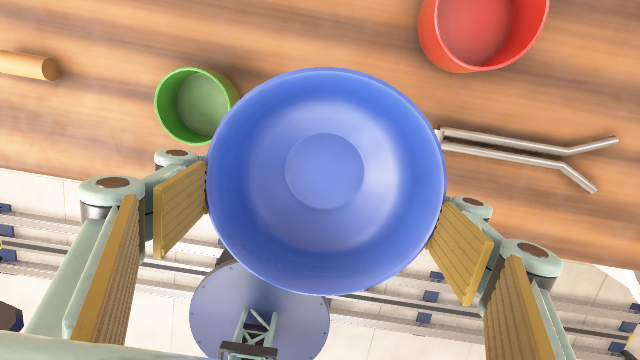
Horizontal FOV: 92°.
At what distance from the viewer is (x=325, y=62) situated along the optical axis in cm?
34.1

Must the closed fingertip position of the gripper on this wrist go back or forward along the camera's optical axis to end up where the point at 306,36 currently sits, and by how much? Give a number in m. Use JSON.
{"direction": "forward", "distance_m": 0.134}

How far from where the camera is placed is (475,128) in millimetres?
359

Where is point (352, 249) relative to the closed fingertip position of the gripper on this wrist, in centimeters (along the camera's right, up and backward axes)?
(2.0, -4.0, -0.8)

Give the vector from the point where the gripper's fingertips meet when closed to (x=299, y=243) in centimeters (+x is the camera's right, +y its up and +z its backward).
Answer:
(-1.6, -3.7, -1.2)

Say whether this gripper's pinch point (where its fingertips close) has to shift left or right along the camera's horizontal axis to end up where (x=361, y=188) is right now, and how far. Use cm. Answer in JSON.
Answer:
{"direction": "right", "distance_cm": 2.7}

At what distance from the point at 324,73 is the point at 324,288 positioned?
0.123 m

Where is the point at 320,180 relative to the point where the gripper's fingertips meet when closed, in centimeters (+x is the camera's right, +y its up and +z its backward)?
(-0.1, 0.6, -1.1)

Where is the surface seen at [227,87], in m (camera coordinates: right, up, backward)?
(-0.094, 0.094, -0.318)

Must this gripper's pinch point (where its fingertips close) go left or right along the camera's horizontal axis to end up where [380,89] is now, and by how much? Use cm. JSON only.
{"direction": "right", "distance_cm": 2.8}

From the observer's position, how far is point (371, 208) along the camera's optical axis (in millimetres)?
210

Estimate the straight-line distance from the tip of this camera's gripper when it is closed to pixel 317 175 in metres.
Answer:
0.014

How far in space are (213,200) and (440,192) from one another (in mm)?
123

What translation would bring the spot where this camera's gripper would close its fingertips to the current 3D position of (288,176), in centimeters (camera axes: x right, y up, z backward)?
(-2.3, 0.8, -1.1)

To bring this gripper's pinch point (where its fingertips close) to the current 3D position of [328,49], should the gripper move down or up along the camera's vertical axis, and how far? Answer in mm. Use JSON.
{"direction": "up", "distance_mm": 147}

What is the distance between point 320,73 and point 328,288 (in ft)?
0.403

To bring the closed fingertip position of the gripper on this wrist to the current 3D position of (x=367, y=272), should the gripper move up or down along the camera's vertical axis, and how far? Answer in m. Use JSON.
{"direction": "down", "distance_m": 0.050}

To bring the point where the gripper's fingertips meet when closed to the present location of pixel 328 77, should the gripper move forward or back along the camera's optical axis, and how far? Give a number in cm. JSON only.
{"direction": "back", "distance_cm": 4.7}

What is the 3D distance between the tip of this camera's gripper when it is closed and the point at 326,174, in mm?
14

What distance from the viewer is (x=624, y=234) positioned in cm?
39.4
